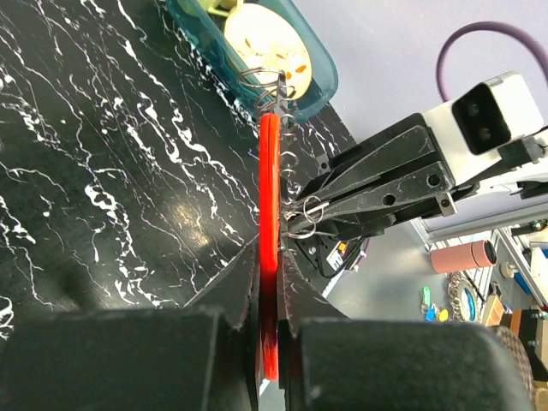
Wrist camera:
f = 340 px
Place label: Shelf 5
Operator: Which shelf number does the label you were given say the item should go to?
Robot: Shelf 5
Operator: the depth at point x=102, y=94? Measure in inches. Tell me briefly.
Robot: Point x=102, y=94 has a depth from the camera of 18.5 inches.
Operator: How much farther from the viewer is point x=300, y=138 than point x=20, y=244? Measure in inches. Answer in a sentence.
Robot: The distance from the camera to point x=300, y=138 exceeds that to point x=20, y=244 by 13.2 inches.
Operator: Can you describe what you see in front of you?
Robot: My dark gripper is around a long, thin red object with metal wire loops beside it, above a dark marbled surface. A teal container with a pale round item inside sits at the far end of the surface, and another robot gripper in black and white reaches in from the right. Beyond it are a pale floor and some cluttered shelves.
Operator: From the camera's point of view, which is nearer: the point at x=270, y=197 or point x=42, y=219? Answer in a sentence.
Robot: In the comparison between the point at x=270, y=197 and point x=42, y=219, the closer to the camera is the point at x=270, y=197.
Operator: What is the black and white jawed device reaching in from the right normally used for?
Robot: It is a robot gripper, normally used for grasping and holding objects.
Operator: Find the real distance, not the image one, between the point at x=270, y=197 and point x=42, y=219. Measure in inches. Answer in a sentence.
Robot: Point x=42, y=219 lies at a distance from the point at x=270, y=197 of about 15.1 inches.
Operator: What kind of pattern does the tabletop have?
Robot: It has white, marble-like veins running across a black background.
